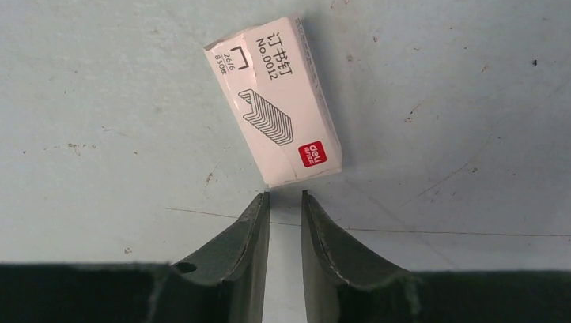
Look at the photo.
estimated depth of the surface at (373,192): 15 cm
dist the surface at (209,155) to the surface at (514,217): 14 cm
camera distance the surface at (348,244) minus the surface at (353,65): -3 cm
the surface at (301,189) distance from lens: 15 cm
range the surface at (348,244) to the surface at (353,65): 7 cm
